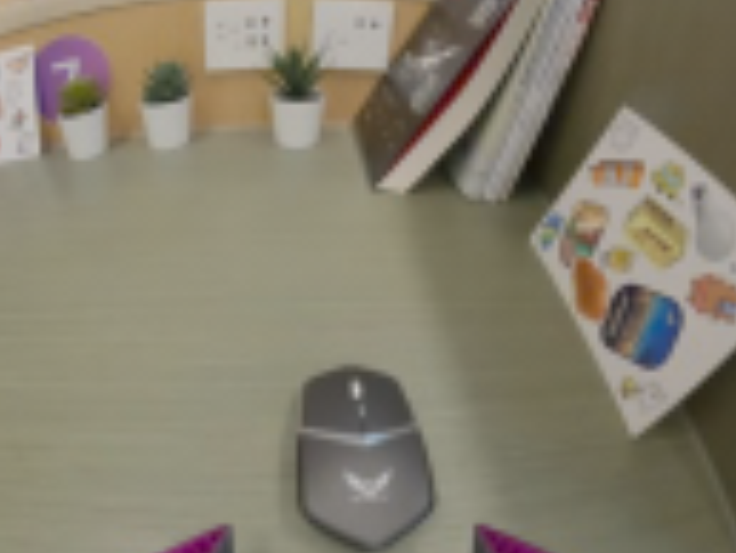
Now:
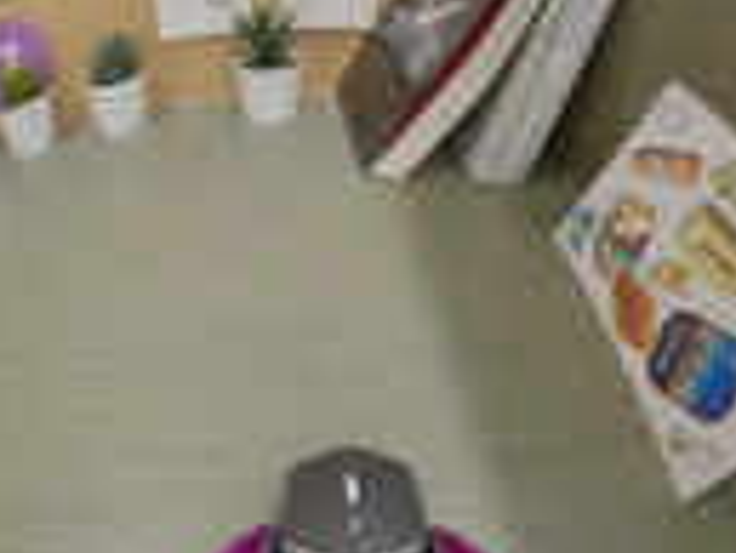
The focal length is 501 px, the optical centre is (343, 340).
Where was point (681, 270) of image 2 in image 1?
[627, 253]
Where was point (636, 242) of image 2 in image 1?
[592, 236]
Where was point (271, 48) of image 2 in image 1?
[300, 82]
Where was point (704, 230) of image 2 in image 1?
[645, 219]
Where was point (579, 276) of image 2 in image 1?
[547, 269]
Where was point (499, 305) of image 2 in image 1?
[478, 285]
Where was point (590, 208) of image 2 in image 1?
[558, 214]
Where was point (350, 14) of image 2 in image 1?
[367, 57]
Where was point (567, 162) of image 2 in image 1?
[543, 182]
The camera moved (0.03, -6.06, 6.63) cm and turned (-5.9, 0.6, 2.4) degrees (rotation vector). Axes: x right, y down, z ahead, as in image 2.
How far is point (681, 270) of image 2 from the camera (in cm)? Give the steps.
In image 1: (627, 253)
Lens distortion: too large to triangulate
Depth ≈ 23.3 cm
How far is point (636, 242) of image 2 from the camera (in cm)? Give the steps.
In image 1: (592, 236)
Lens distortion: too large to triangulate
Depth ≈ 26.6 cm
